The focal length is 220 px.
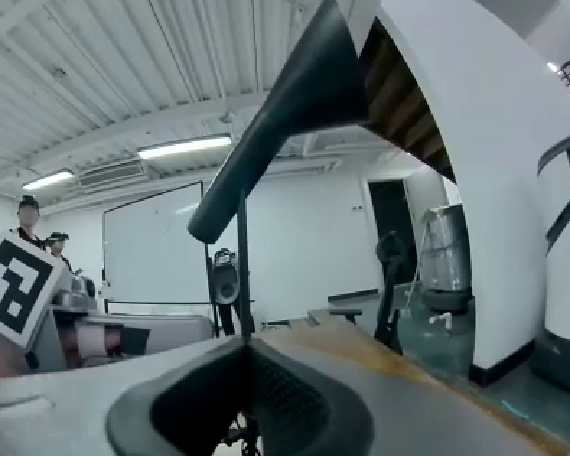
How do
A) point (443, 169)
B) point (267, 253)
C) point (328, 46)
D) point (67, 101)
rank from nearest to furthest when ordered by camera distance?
point (328, 46) < point (67, 101) < point (443, 169) < point (267, 253)

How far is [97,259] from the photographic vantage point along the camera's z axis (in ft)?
10.359

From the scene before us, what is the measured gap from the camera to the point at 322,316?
3.191 meters

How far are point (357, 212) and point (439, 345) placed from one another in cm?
287.4

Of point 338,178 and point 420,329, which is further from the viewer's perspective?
point 338,178

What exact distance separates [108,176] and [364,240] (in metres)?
4.572

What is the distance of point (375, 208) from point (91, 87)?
4687mm

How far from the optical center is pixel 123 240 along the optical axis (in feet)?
5.493

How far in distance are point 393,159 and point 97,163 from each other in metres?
5.533

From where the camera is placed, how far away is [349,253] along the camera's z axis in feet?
12.795

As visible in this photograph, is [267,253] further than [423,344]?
Yes

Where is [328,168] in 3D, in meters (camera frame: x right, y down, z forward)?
(0.808, -1.094, 3.967)

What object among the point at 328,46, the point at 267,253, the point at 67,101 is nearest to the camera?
the point at 328,46

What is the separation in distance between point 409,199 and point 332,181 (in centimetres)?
164.2

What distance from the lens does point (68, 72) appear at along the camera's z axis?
118.2 cm

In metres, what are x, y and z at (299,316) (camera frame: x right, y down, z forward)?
(0.269, 1.492, 3.554)

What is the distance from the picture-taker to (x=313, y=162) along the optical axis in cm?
360.6

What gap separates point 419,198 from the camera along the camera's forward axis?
3.934 metres

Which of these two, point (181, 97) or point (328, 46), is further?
point (181, 97)

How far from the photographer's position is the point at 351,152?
3486mm

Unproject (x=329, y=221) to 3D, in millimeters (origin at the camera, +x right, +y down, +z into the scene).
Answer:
(807, -117, 3950)

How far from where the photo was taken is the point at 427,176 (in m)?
3.630

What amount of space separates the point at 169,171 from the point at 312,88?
4.232 m
